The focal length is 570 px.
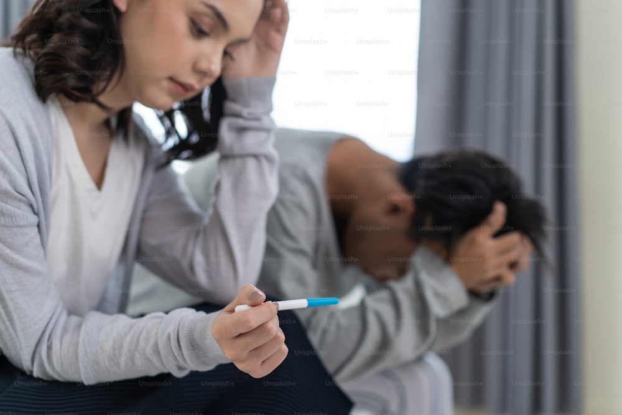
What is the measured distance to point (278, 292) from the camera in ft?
3.88

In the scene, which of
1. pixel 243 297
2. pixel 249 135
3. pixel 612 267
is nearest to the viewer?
pixel 243 297

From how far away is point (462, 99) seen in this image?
188 centimetres

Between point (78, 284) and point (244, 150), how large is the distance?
37 cm

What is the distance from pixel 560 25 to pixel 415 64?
0.47m

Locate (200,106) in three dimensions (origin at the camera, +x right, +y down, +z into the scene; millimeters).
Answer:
(-216, -197, 1121)

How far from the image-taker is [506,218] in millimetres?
1305

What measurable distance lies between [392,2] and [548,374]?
1.25 metres

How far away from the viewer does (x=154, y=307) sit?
1.21 metres

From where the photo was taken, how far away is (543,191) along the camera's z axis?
5.94 feet

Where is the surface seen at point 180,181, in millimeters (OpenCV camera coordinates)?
(-265, -53, 1162)

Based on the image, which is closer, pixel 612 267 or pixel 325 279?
pixel 325 279

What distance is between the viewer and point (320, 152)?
137 cm

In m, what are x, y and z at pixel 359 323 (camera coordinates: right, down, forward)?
(0.10, 0.24, 1.18)

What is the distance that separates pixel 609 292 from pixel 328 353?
1122mm

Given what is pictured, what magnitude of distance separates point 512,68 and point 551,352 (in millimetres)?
902

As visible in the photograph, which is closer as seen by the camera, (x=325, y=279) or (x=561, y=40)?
(x=325, y=279)

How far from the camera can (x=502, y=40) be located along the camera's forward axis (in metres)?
1.83

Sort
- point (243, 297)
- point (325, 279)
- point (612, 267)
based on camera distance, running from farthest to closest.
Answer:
1. point (612, 267)
2. point (325, 279)
3. point (243, 297)

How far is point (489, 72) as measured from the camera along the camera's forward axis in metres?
1.86

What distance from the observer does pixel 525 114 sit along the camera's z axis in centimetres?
181

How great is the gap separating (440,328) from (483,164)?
40cm
